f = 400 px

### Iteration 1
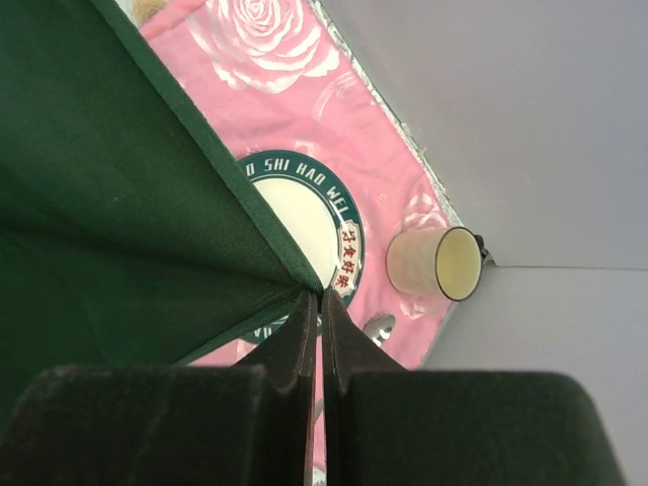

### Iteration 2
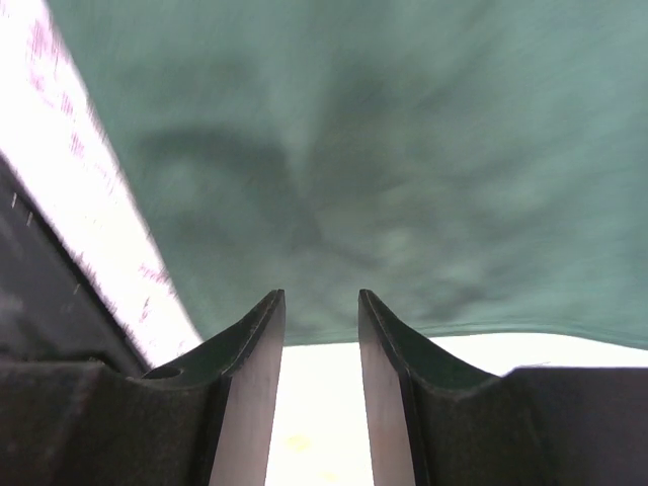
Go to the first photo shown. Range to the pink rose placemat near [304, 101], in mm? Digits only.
432
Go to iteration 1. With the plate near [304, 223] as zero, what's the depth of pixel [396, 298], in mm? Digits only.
90
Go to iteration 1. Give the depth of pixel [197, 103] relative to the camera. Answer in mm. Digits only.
371
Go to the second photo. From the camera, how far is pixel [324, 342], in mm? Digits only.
215
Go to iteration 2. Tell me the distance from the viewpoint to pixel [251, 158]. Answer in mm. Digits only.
162
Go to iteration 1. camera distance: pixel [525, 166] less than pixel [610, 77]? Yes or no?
no
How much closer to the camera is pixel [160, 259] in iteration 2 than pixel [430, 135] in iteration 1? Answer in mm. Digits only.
350
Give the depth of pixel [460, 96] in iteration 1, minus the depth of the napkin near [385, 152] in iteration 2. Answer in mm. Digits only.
319
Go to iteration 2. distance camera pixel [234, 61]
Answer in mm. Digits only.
143
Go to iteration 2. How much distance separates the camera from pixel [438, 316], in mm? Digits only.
198
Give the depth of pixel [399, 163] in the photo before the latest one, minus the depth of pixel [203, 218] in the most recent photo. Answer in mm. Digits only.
325
